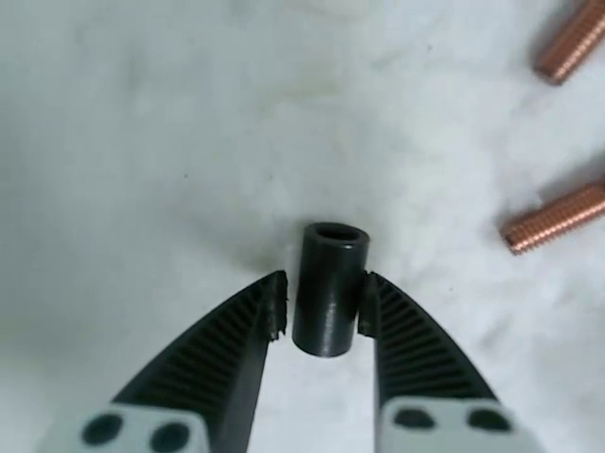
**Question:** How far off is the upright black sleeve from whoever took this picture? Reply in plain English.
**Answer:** The depth at the upright black sleeve is 4.6 inches.

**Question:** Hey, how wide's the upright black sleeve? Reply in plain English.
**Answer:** Width-wise, the upright black sleeve comes in at 0.7 inches.

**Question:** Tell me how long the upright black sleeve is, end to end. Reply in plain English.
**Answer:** At full length, the upright black sleeve measures close to 1.6 inches.

